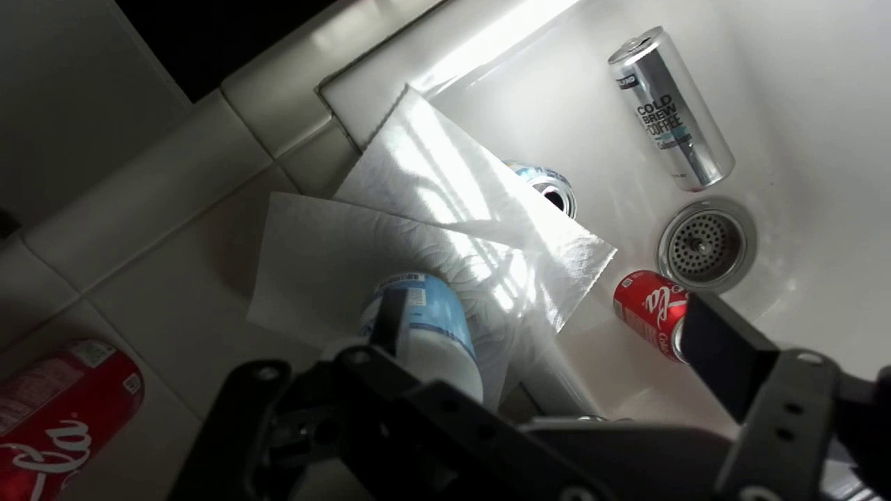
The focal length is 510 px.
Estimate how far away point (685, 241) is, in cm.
58.1
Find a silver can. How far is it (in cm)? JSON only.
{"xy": [671, 111], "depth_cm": 47.5}
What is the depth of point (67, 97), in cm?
39.3
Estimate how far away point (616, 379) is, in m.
0.600
